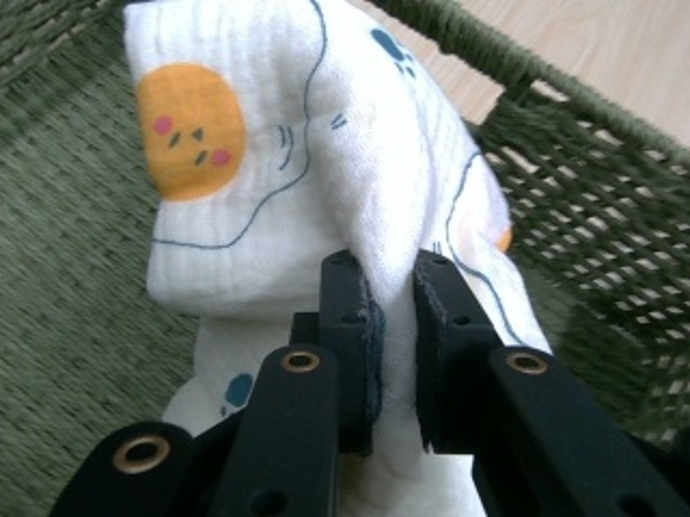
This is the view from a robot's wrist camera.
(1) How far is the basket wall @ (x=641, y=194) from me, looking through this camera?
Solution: Estimated at 0.177 metres.
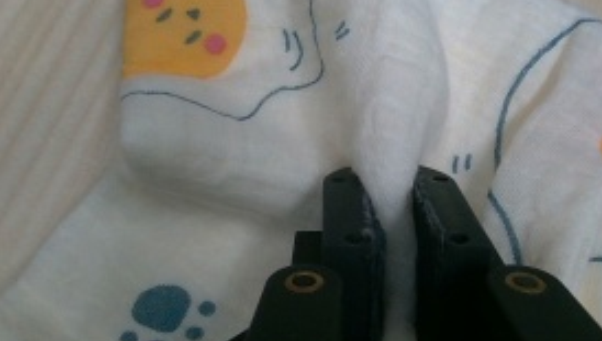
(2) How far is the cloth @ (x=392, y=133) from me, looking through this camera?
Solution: Estimated at 0.090 metres.
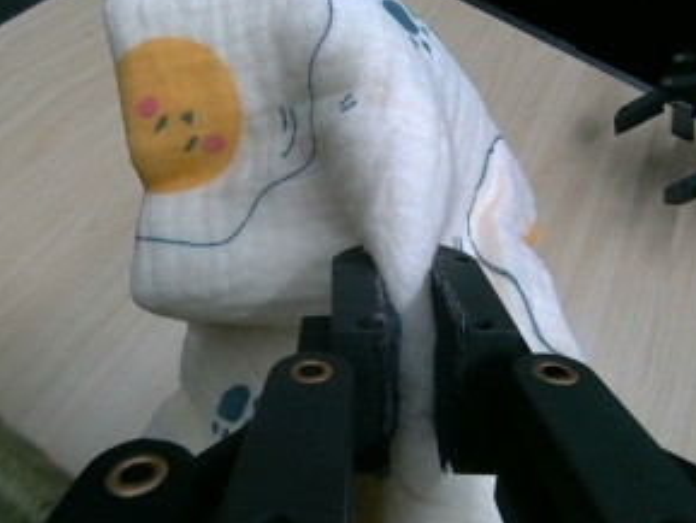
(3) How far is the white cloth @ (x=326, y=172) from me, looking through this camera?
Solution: Estimated at 0.100 metres.
